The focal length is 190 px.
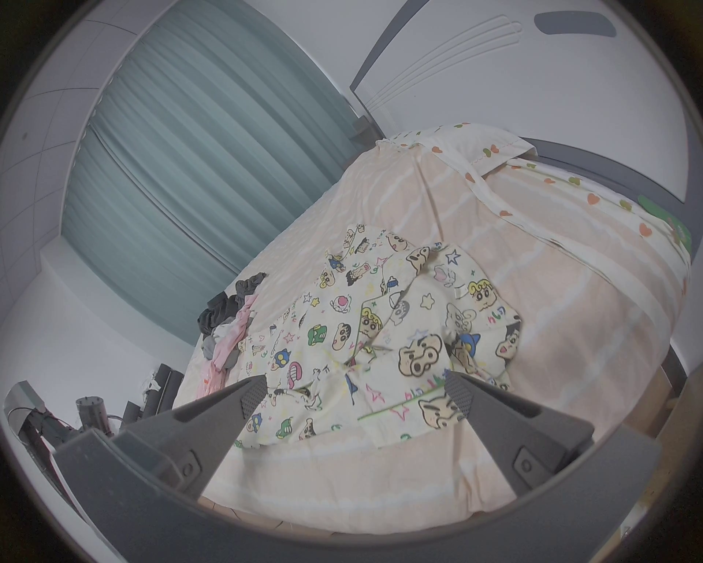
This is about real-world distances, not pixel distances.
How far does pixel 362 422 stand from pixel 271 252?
111.0cm

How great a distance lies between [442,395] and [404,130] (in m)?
1.059

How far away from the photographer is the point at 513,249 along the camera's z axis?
0.687ft

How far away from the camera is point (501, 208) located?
0.252 meters

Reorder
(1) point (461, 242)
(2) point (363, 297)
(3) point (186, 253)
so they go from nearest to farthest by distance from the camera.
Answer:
(1) point (461, 242) → (2) point (363, 297) → (3) point (186, 253)

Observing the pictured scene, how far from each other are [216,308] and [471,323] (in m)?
0.889

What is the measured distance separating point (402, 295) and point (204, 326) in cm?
87.9

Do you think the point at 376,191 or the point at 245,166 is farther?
the point at 245,166

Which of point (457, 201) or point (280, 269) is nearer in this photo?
point (457, 201)

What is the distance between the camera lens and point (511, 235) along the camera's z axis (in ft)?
0.726

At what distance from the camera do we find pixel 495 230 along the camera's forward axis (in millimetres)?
236

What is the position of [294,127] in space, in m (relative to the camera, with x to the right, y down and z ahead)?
(-0.434, -1.178, 1.160)

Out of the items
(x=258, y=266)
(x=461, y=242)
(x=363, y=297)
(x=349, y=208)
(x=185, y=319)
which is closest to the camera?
(x=461, y=242)

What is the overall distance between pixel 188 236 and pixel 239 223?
539 mm

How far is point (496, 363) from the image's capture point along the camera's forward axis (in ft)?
0.481

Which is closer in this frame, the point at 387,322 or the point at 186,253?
the point at 387,322

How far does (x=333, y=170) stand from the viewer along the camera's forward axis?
1.442m

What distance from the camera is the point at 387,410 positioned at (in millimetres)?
175

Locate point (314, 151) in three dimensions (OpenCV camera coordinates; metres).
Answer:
(-0.292, -1.038, 1.310)

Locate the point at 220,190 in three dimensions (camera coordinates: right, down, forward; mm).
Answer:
(-1072, -746, 1267)

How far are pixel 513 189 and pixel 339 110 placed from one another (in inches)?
59.41

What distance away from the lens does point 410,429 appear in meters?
0.152

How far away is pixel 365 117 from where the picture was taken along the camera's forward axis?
3.315 ft
